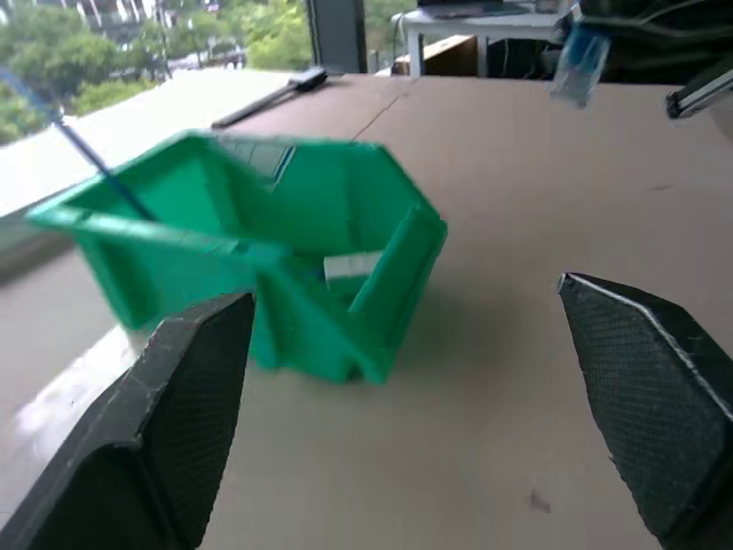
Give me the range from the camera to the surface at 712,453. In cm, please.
About 5.9 centimeters.
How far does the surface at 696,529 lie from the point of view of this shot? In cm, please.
Around 6.2 centimeters.
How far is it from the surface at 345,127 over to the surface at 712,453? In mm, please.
That's roughly 509 millimeters.
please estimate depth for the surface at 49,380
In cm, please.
Maybe 23.7 centimeters.
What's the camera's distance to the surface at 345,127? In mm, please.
524 millimeters, roughly.
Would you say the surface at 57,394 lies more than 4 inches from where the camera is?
yes
